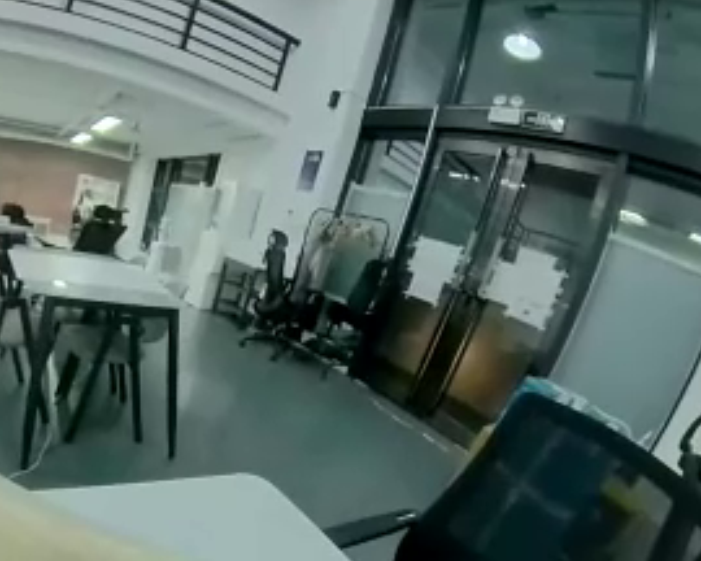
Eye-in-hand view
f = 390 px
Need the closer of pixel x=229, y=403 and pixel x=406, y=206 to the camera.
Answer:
pixel x=229, y=403
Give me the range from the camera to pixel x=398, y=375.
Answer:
3.84 metres
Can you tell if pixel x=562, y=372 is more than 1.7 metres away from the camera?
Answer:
yes
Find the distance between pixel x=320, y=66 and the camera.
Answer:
4.86 metres
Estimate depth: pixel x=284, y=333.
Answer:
4.25 metres
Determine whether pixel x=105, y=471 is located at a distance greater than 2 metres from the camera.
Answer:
no
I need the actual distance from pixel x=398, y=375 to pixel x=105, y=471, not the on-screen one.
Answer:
2.97 metres
